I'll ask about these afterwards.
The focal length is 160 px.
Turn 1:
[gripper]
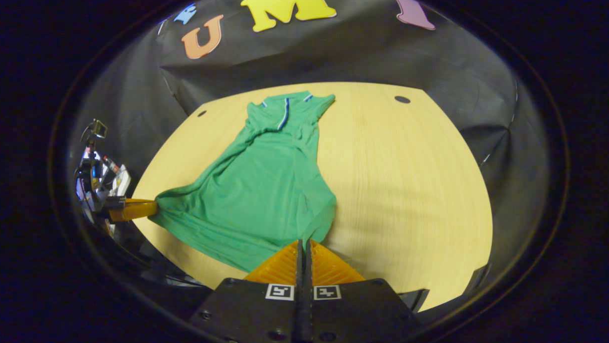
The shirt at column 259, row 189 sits two hundred sixty-nine millimetres from the camera.
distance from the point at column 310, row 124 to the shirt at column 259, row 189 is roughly two hundred one millimetres
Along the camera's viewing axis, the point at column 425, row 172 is two hundred thirty-two millimetres out.
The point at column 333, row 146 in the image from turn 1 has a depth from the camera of three hundred nine millimetres.
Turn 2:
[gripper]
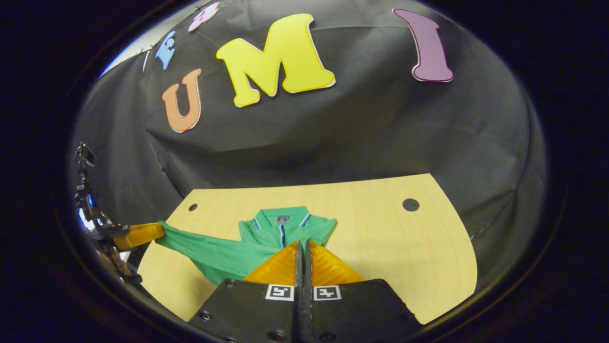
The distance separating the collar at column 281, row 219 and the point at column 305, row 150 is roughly two hundred fifty-six millimetres.
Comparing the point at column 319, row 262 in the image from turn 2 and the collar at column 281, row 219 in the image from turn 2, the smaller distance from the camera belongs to the point at column 319, row 262 in the image from turn 2.
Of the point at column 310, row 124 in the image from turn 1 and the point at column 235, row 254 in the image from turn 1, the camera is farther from the point at column 310, row 124 in the image from turn 1.
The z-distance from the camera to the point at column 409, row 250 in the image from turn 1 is one hundred fifty-nine millimetres.
